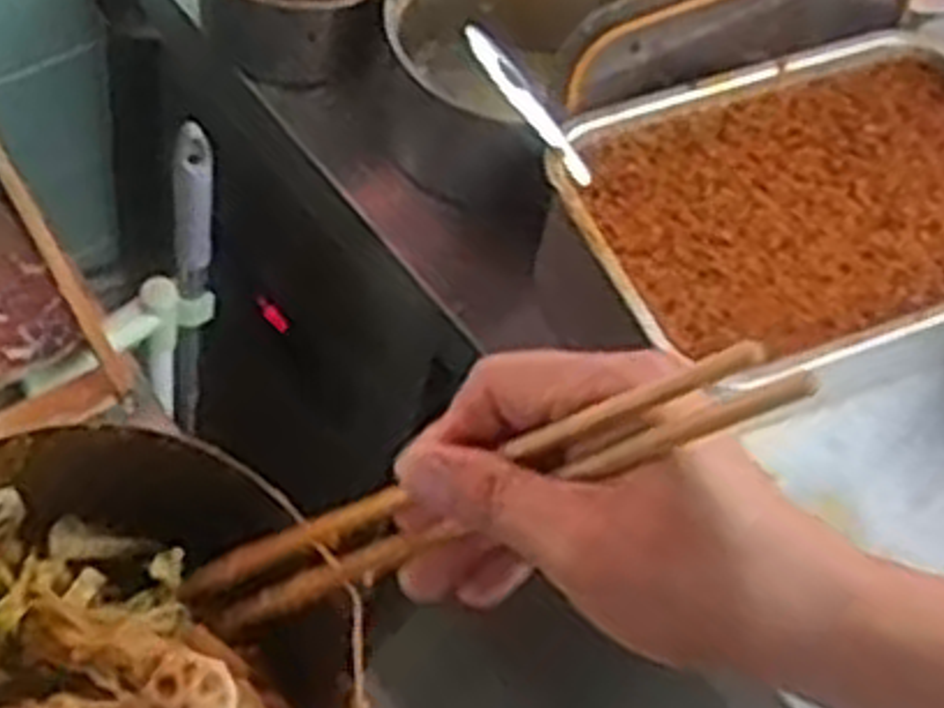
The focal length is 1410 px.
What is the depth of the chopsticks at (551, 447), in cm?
47.0
